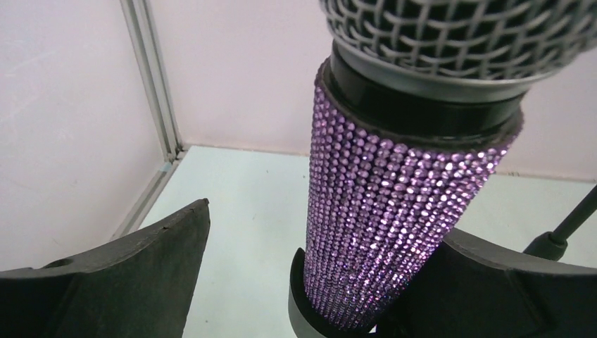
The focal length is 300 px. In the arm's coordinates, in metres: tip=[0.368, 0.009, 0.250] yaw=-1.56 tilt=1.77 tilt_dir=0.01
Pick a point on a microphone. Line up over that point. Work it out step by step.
Microphone: at (394, 190)
Going straight down, the gripper lands: below the image
Gap right in the image ≈ 0.017 m
Gap up in the image ≈ -0.061 m, ignoring height (the point only appears above the landing spot because of the viewpoint)
Image right, in the arm's axes = (cos(yaw), sin(yaw)) = (cos(-1.56), sin(-1.56)) = (0.011, -1.000)
Image up, in the arm's axes = (-sin(yaw), cos(yaw)) = (1.000, 0.011)
Move = gap right · image right + gap up · image up = 0.017 · (0.011, -1.000) + (-0.061) · (1.000, 0.011) = (-0.061, -0.018) m
New position = tip + move = (0.368, 0.009) + (-0.061, -0.018) = (0.307, -0.009) m
Length of the move = √((-0.061)² + (-0.018)²) = 0.064 m
Lined up before the move (within 0.02 m)? 0.064 ≥ 0.02, so no
